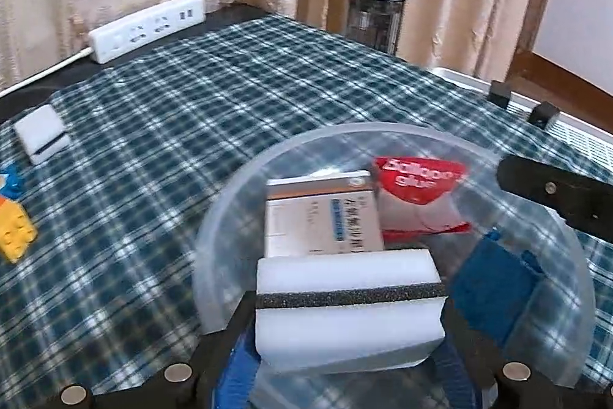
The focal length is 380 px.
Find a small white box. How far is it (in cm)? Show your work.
Pixel: (328, 213)
Endpoints: (265, 218), (376, 210)
Apparent span = sqrt((376 - 265)^2 + (218 - 210)^2) = 111 px
Actual span: about 6.4 cm
Depth = focal length * actual span / apparent span = 380 * 6.4 / 111 = 21.9 cm
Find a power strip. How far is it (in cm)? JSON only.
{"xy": [131, 31], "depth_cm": 42.0}
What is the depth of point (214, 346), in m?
0.082
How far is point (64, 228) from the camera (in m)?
0.218
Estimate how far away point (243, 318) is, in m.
0.095
